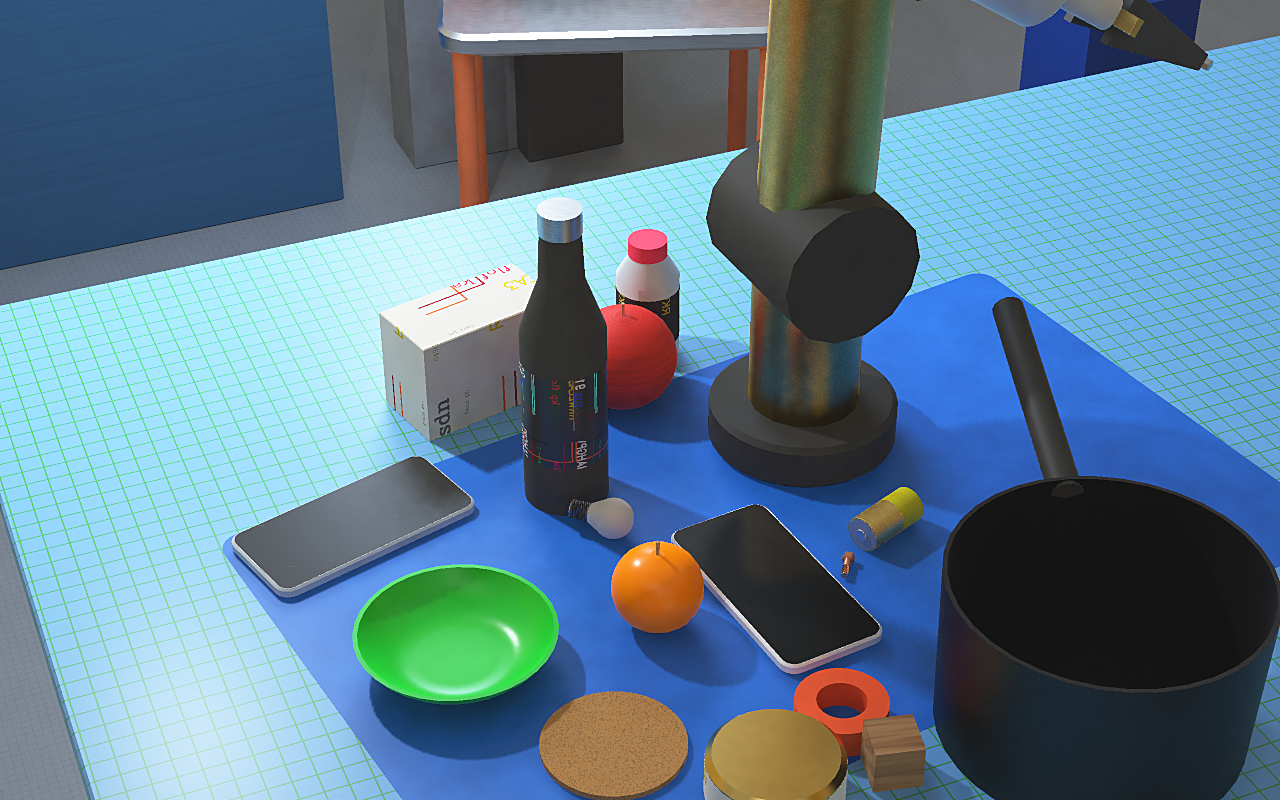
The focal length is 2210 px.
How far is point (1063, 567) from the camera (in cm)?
143.6
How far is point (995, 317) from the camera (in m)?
1.514
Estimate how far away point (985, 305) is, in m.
1.773
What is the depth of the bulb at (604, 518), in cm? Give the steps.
Actual size ≈ 4.3 cm
Edges: (573, 518), (633, 518)
Apparent size = 633 - 573 = 60 px
Depth = focal length * actual size / apparent size = 2210 * 4.3 / 60 = 158.4 cm
